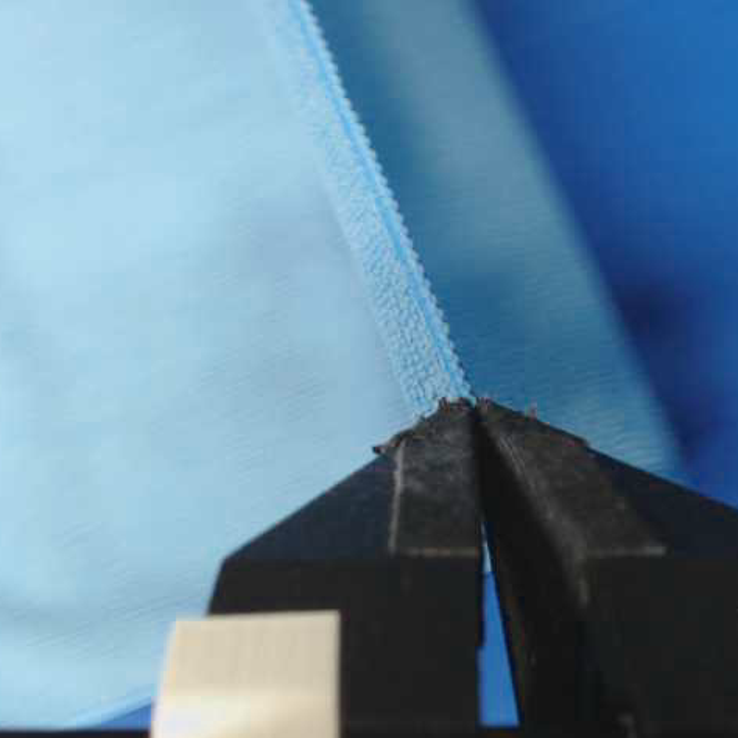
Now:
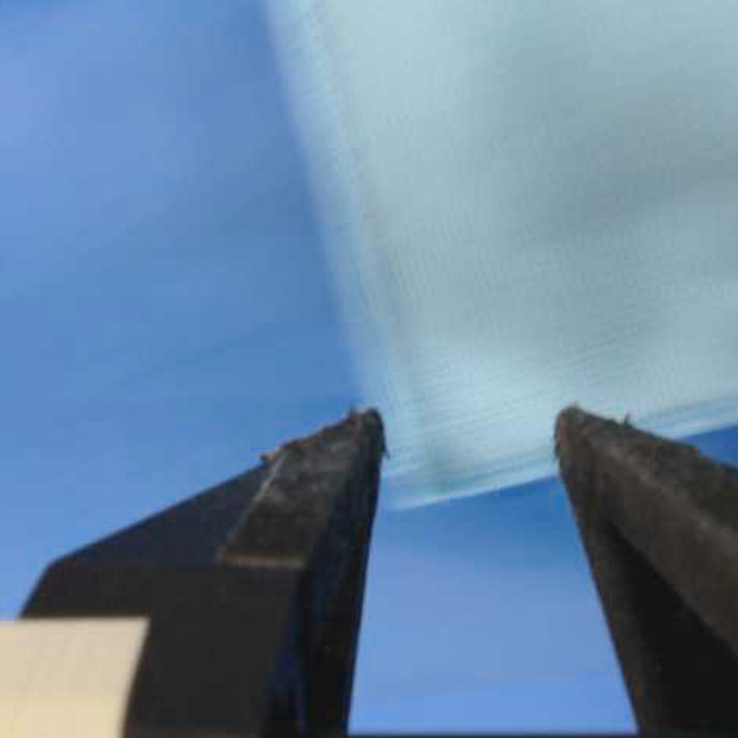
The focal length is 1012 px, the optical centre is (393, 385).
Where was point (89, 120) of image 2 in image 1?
out of view
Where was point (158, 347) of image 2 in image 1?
out of view
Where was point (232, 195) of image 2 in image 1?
out of view
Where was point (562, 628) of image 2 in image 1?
out of view
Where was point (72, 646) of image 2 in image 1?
on the gripper
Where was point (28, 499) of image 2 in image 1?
out of view
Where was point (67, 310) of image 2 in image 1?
out of view
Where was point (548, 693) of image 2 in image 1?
out of view
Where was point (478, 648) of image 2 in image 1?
out of view
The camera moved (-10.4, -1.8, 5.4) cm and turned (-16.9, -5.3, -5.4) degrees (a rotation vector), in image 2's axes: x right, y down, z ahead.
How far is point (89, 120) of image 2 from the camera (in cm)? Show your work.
In image 1: out of view, so can't triangulate
Depth: about 22.4 cm
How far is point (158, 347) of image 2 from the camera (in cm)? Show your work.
In image 1: out of view, so can't triangulate
Depth: about 22.7 cm
